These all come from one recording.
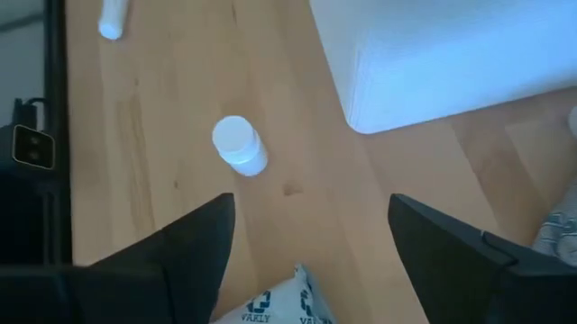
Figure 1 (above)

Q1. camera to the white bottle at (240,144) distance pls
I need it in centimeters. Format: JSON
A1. {"result_cm": 24.1}

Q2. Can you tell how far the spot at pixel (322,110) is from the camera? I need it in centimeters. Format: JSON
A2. {"result_cm": 32.0}

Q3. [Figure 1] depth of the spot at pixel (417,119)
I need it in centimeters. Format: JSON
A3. {"result_cm": 29.0}

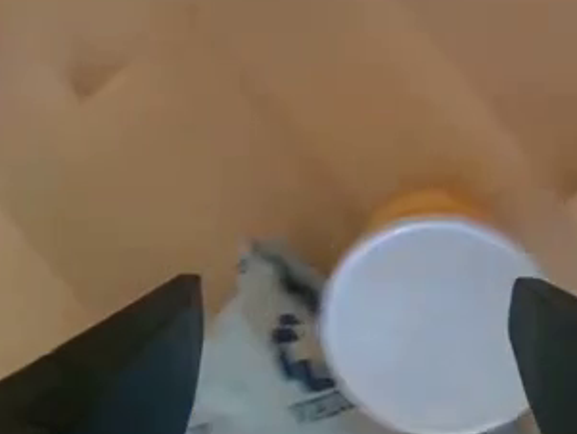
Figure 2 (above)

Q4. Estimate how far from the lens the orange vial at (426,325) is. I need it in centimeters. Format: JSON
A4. {"result_cm": 11.7}

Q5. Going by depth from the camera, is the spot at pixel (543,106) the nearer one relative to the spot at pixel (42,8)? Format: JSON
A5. {"result": true}

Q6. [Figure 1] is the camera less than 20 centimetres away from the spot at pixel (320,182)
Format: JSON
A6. {"result": false}

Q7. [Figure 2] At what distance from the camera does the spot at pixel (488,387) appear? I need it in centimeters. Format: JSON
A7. {"result_cm": 11.7}

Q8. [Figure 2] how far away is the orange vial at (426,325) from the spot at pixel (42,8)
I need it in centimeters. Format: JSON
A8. {"result_cm": 15.2}

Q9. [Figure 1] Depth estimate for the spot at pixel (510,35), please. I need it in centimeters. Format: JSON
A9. {"result_cm": 17.2}

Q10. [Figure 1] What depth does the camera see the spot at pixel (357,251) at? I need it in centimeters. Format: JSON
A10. {"result_cm": 27.2}

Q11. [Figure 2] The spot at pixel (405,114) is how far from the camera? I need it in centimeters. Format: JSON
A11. {"result_cm": 17.3}

